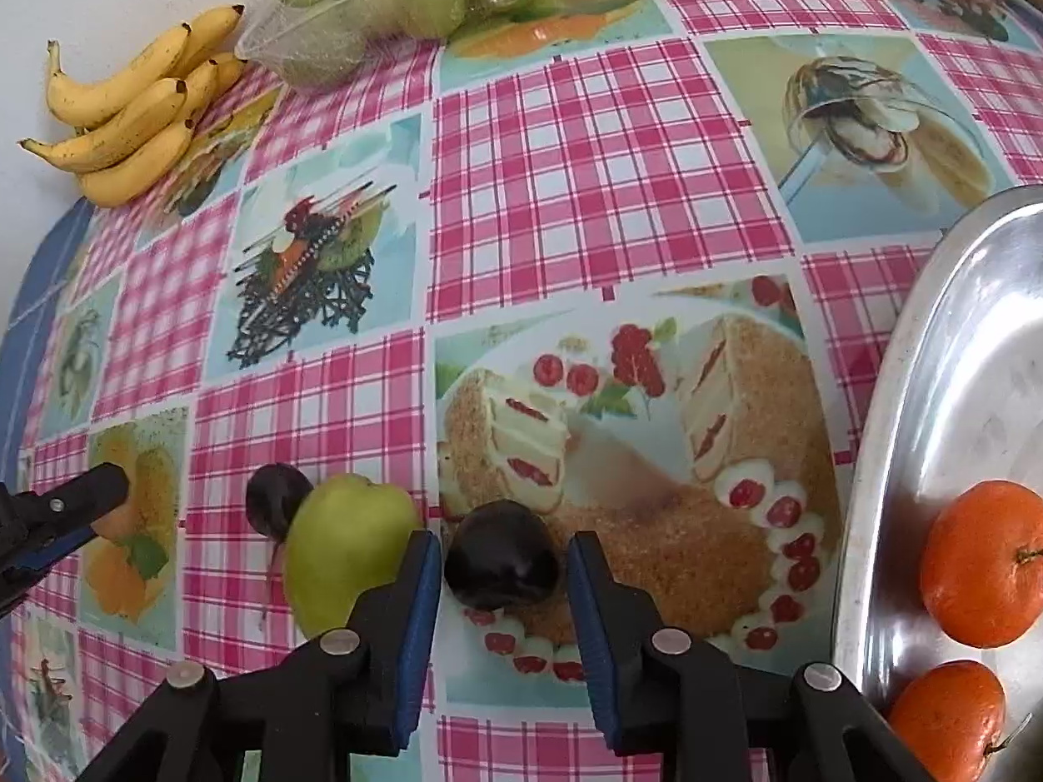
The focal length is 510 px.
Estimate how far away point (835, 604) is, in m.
0.079
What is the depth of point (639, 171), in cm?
15.6
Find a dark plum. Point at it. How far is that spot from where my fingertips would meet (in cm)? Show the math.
Where the fingertips would meet: at (503, 557), depth ≈ 12.9 cm
Dark plum: at (503, 559), depth ≈ 11.7 cm
Forward = object depth - fingertip depth = 11.7 - 12.9 = -1.2 cm
Right of the fingertips ≈ 0.0 cm
Down from the fingertips ≈ -0.3 cm
Total distance = sqrt(forward^2 + right^2 + down^2) = sqrt((-1.2)^2 + 0.0^2 + (-0.3)^2) = 1.2 cm
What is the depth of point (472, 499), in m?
0.145
